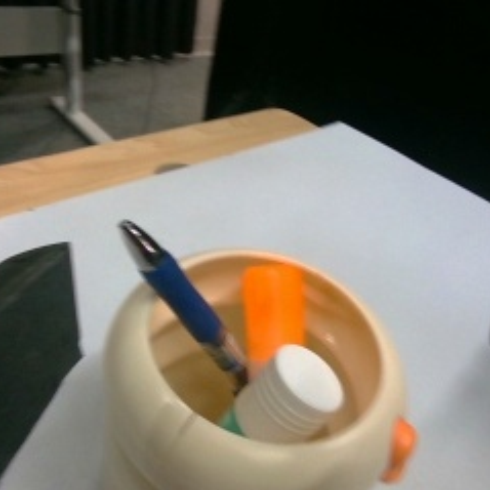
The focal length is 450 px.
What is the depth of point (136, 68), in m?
2.318
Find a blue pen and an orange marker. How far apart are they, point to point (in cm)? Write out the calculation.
Blue pen: at (160, 271), depth: about 13.8 cm
Orange marker: at (271, 283), depth: about 15.6 cm
Offset in the image plane: about 3.6 cm
Depth offset = 15.6 - 13.8 = 1.8 cm
Straight-line distance = sqrt(offset in the image plane^2 + depth offset^2) = sqrt(3.6^2 + 1.8^2) = 4.0 cm
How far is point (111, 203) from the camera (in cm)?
34.7
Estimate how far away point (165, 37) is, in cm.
239.4
